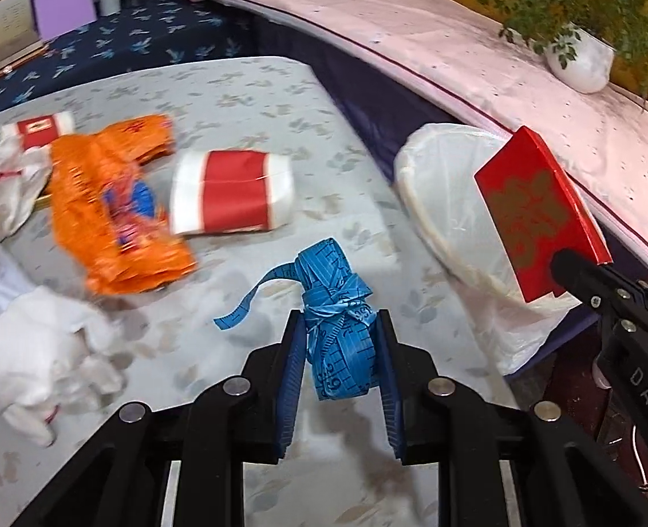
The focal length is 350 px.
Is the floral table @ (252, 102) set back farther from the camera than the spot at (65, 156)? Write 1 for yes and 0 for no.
1
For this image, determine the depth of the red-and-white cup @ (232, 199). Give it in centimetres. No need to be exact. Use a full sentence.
Along the camera's viewing axis, the red-and-white cup @ (232, 199) is 23 centimeters out.
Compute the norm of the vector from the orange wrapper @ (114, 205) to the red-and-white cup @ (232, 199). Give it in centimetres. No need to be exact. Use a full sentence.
The distance separating the orange wrapper @ (114, 205) and the red-and-white cup @ (232, 199) is roughly 10 centimeters.
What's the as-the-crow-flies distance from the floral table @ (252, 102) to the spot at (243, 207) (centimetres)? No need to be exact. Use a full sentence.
The floral table @ (252, 102) and the spot at (243, 207) sit about 20 centimeters from each other.
